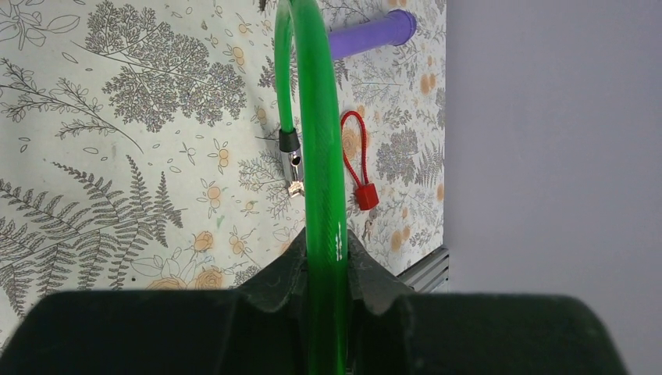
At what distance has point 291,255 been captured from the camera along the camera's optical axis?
0.348 ft

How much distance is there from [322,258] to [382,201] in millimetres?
455

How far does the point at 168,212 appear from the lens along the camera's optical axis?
27.0cm

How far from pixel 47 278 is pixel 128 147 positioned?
99 mm

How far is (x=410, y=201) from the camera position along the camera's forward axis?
62.5cm

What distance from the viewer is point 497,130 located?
70.8 centimetres

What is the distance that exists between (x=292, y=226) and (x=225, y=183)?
0.336 feet

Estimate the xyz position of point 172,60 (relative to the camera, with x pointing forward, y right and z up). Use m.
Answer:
(0.265, -0.127, 0.104)

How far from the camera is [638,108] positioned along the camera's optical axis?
57.0cm

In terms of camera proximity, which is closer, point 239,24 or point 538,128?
point 239,24

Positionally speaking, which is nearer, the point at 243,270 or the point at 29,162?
the point at 29,162

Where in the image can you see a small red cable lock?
(366, 194)

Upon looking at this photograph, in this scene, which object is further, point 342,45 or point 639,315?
point 639,315

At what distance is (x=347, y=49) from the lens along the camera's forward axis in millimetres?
399

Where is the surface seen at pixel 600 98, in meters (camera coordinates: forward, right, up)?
(0.598, 0.483, 0.168)

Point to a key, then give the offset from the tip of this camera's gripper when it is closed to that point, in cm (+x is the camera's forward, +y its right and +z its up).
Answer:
[366, 228], offset (36.2, 5.4, -3.8)

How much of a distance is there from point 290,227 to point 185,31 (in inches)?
8.54

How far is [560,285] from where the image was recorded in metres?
0.68

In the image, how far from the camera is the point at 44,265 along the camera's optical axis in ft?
0.69
